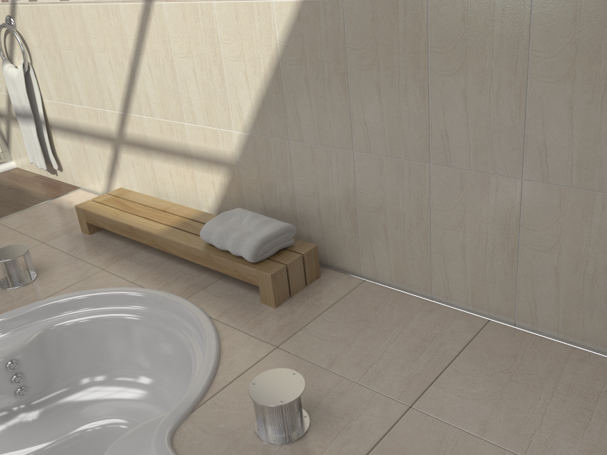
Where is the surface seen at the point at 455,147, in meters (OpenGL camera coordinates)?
(0.46, 0.24, -1.87)

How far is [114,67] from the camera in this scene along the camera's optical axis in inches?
114

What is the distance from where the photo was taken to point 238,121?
2471mm

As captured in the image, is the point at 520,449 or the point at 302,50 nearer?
the point at 520,449

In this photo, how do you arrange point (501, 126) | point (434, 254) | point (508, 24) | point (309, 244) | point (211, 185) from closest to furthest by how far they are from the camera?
1. point (508, 24)
2. point (501, 126)
3. point (434, 254)
4. point (309, 244)
5. point (211, 185)

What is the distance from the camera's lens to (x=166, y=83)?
268 centimetres

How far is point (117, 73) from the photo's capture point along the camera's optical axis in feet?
9.50

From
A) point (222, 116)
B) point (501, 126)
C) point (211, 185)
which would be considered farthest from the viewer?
point (211, 185)

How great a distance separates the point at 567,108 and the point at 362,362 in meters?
0.93

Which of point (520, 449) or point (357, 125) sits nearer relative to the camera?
point (520, 449)

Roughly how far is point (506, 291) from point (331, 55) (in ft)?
3.14

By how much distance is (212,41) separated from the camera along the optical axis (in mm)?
2389

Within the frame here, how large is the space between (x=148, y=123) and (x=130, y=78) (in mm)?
215

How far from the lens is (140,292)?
93.4 inches

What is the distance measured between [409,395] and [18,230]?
7.36 ft

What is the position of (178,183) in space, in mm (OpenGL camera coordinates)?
(-590, 207, -2920)

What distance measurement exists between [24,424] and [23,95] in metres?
1.89

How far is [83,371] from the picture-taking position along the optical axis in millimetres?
2465

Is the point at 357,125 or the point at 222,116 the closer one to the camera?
the point at 357,125

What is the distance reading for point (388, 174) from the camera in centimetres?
208

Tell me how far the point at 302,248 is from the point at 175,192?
36.5 inches

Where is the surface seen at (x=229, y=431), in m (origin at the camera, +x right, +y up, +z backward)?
(-0.20, -0.55, -1.68)

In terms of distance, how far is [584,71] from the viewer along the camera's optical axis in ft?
5.05
